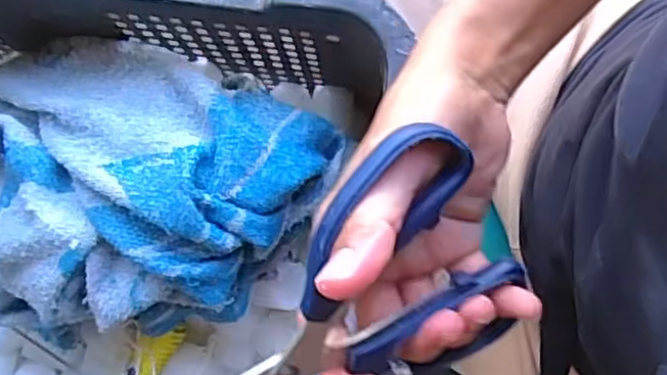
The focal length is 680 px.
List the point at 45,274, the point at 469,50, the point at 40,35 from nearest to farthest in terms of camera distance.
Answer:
the point at 469,50, the point at 45,274, the point at 40,35

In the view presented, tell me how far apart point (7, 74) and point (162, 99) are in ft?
0.418

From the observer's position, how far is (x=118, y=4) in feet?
1.360

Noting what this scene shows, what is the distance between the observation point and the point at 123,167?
1.397 ft

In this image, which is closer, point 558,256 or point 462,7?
point 462,7

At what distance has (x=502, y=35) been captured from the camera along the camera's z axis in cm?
28.9

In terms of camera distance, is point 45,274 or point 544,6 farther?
point 45,274

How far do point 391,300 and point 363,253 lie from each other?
0.269 feet

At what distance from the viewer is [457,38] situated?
10.98 inches

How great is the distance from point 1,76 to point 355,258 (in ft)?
1.247

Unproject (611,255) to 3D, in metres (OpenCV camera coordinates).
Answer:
(0.114, 0.028, 0.280)

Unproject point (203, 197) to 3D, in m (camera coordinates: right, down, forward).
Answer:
(-0.081, 0.006, 0.421)

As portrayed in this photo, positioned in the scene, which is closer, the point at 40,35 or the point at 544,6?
the point at 544,6

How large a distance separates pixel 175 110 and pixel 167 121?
0.011m

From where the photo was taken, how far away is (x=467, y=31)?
0.281m

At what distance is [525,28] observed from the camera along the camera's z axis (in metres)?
0.294

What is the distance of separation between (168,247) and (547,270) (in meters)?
0.235

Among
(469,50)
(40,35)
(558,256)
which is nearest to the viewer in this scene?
(469,50)

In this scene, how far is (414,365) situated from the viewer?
0.932 ft

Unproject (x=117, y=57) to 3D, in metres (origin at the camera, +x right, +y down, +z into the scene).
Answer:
(-0.151, -0.091, 0.466)

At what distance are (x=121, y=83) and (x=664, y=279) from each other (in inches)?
14.03

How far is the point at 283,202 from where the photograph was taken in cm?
43.5

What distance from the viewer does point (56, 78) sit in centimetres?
47.2
